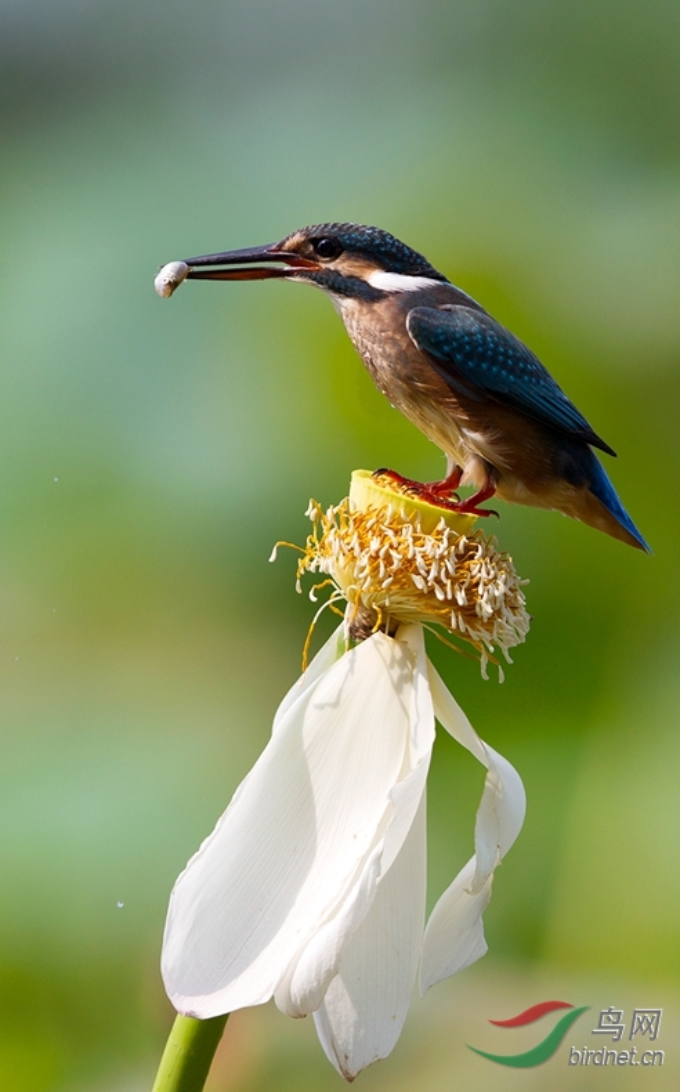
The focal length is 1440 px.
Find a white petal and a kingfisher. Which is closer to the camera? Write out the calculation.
White petal: at (290, 835), depth ≈ 40.2 cm
Kingfisher: at (442, 372), depth ≈ 49.4 cm
Compare the depths: 40.2 < 49.4
Closer to the camera: white petal
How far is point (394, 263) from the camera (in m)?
0.500
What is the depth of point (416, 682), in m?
0.419
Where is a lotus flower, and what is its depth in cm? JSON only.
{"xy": [342, 841], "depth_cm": 40.0}
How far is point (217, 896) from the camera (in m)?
0.393
